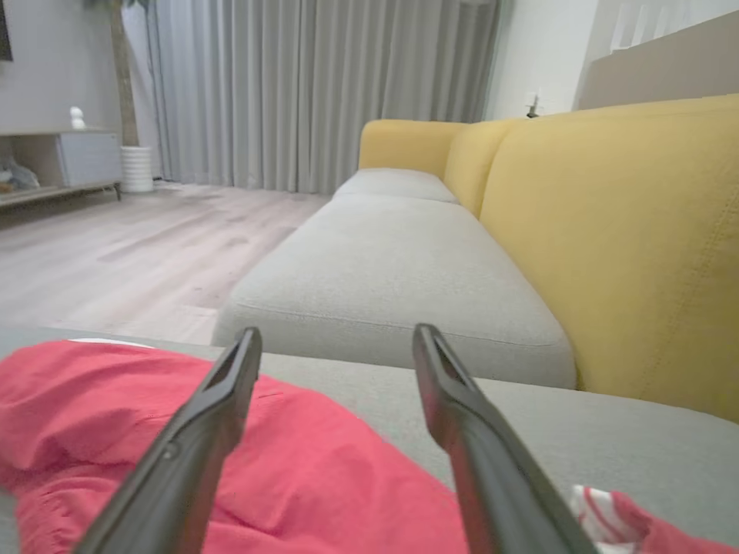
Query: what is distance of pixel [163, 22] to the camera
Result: The depth is 3.220 m.
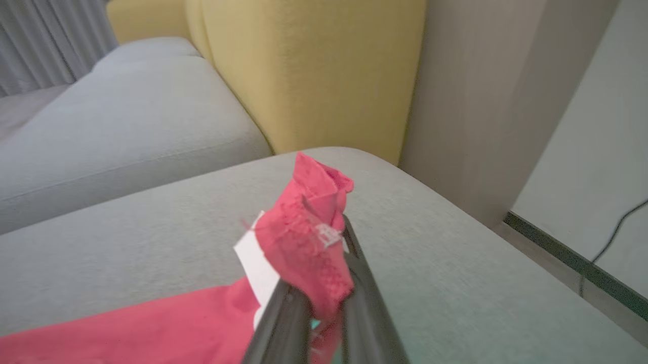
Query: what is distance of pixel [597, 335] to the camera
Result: The depth is 0.156 m.
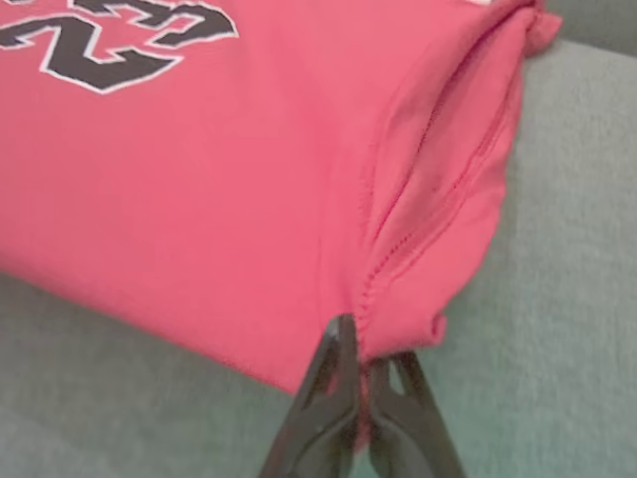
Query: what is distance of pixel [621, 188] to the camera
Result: The depth is 0.212 m.
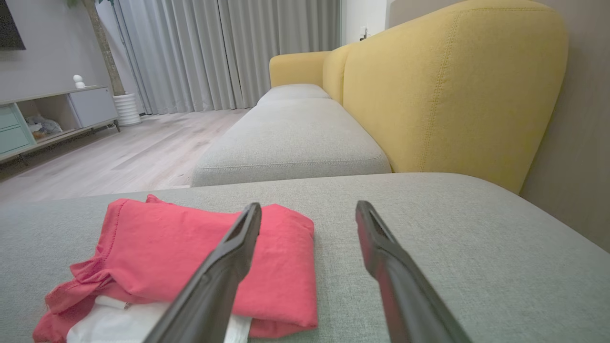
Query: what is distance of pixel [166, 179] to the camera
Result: The depth is 1.368 m.
